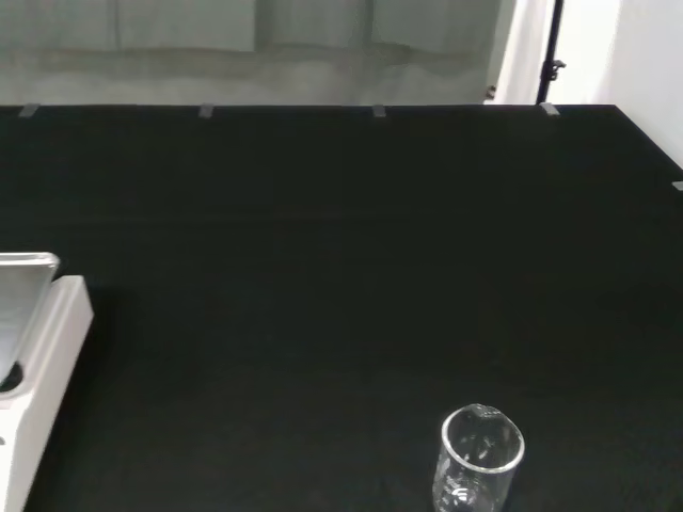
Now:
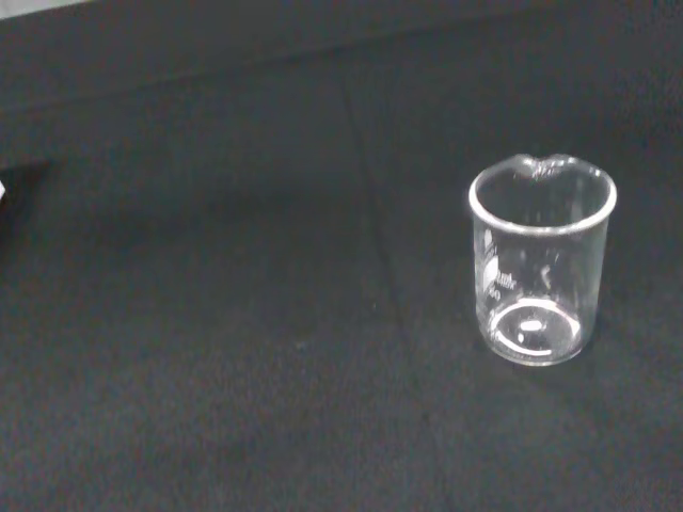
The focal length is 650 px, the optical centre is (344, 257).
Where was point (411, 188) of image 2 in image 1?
[394, 370]
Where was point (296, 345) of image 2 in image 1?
[313, 490]
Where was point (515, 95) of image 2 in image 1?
[472, 299]
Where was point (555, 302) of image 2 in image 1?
[482, 499]
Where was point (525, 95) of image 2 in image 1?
[478, 300]
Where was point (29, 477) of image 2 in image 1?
out of view
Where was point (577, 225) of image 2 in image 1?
[501, 468]
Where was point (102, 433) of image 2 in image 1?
out of view
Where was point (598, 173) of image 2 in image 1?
[516, 429]
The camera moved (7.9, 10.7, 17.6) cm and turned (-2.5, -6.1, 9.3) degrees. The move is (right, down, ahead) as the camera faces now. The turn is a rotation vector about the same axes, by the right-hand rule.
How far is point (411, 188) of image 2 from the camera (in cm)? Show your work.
In image 1: (394, 370)
Lens distortion: small
Without the rotation = (394, 370) rotated by (2.5, 6.1, -9.3) degrees = (479, 327)
Disparity in y = 327 - 188 = 139 px
Pixels from centre = 327 - 257 = 70 px
Depth = (focal length * move down - pixels from centre * move ahead) / disparity = (650 * 10.7 - 70 * 17.6) / 139 = (6955 - 1232) / 139 = 5723 / 139 = 41.2 cm
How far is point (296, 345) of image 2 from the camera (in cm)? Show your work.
In image 1: (313, 490)
Lens distortion: small
Without the rotation = (313, 490) rotated by (2.5, 6.1, -9.3) degrees = (417, 456)
Disparity in x = 417 - 296 = 121 px
Pixels from centre = 417 - 344 = 73 px
Depth = (focal length * move right - pixels from centre * move ahead) / disparity = (650 * 7.9 - 73 * 17.6) / 121 = (5135 - 1284.8) / 121 = 3850.2 / 121 = 31.8 cm
